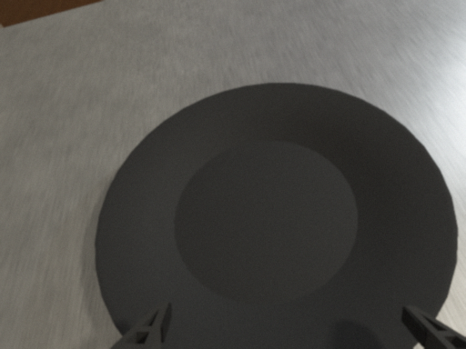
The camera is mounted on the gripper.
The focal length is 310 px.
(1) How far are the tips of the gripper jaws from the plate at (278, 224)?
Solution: Approximately 0.069 m.
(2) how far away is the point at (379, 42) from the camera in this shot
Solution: Approximately 0.276 m.
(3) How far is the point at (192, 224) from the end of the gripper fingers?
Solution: Approximately 0.093 m.
